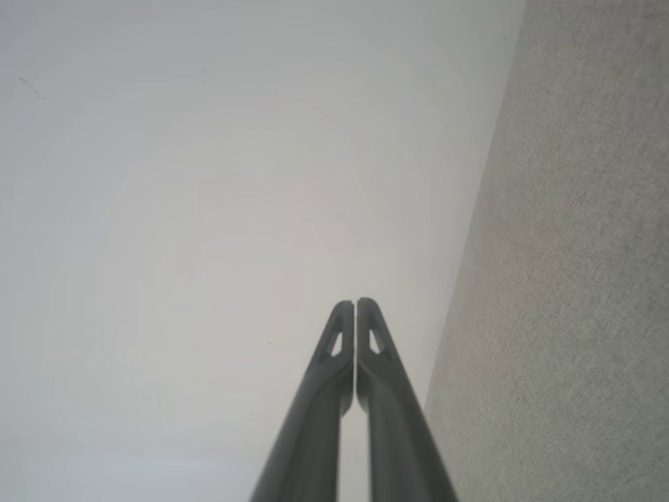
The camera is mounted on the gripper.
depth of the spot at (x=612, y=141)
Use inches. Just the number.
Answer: 6.9
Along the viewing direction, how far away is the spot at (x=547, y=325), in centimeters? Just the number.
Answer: 22.7
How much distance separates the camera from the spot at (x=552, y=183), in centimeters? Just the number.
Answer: 23.1
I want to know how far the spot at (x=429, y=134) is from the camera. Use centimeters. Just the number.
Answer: 53.8
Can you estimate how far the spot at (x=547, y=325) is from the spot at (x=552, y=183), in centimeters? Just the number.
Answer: 9.9
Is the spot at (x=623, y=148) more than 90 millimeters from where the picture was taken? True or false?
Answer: True.
